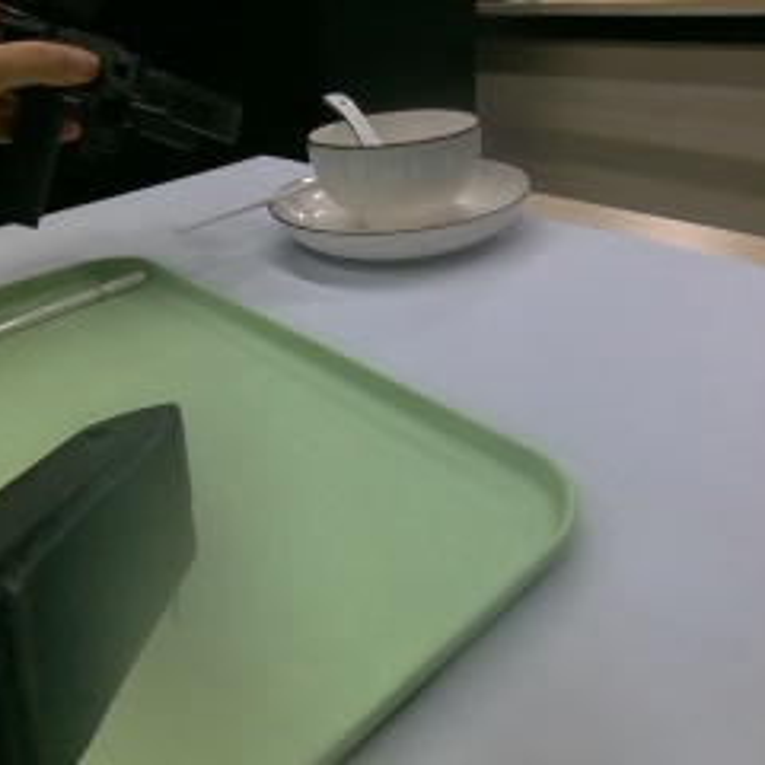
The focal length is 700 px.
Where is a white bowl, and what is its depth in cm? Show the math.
Position in the image: (396, 183)
Edge pixels: (317, 177), (478, 159)
Size in the image = √((478 − 317)² + (177 − 159)²) = 162 px
True size ≈ 10.2 cm
Depth = focal length × true size / size in the image = 700 × 10.2 / 162 = 44.1 cm
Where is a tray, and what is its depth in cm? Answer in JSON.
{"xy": [387, 517], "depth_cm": 23.8}
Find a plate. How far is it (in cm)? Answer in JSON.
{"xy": [447, 237], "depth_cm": 41.3}
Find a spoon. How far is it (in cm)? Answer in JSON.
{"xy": [333, 100], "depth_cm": 49.2}
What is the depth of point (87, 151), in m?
0.413
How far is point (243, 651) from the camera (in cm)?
19.6
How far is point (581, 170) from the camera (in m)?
1.759
